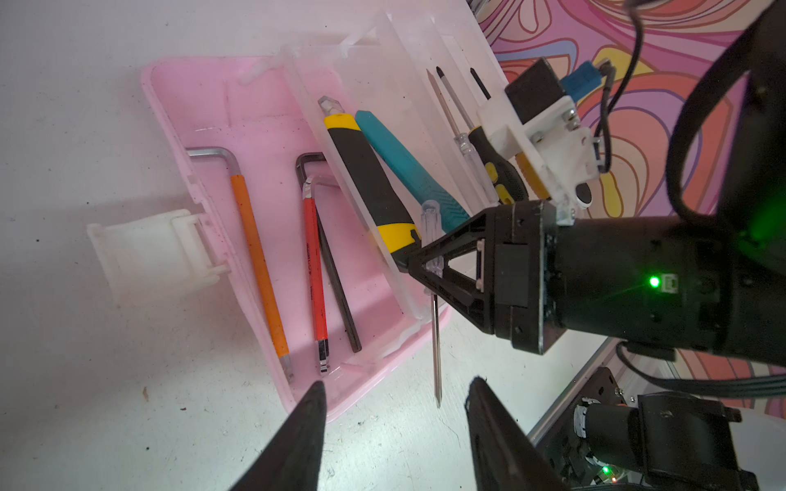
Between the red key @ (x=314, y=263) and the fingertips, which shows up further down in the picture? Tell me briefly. The fingertips are further down in the picture.
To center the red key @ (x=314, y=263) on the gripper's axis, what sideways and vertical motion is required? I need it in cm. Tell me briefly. Shift 7.4 cm to the left and 4.6 cm down.
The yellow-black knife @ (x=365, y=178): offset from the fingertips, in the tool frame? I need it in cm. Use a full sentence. Move the gripper 2.2 cm to the left, 3.0 cm up and 16.1 cm forward.
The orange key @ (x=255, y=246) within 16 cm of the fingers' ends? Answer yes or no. No
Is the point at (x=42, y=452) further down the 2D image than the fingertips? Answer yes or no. Yes.
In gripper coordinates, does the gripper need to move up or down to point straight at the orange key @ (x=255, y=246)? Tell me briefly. It's down.
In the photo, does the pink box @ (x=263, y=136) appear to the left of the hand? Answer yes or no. Yes
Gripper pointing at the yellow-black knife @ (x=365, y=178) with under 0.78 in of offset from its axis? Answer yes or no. No
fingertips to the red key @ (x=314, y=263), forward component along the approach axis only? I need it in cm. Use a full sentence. The fingertips would come level with the red key @ (x=314, y=263) after a forward move of 16.3 cm.
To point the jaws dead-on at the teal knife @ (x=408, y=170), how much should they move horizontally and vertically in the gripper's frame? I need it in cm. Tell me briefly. Move 1.5 cm to the right and 2.9 cm up.
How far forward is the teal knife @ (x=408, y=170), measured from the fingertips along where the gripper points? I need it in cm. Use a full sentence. Along the gripper's pointing direction, the teal knife @ (x=408, y=170) lies ahead of the fingertips by 19.2 cm.
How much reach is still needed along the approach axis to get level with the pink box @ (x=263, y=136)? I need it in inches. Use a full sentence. To be level with the pink box @ (x=263, y=136), the gripper must still advance 9.7 in.
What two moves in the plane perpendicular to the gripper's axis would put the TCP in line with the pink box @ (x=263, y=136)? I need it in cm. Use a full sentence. Move the gripper 13.6 cm to the left and 5.0 cm up.
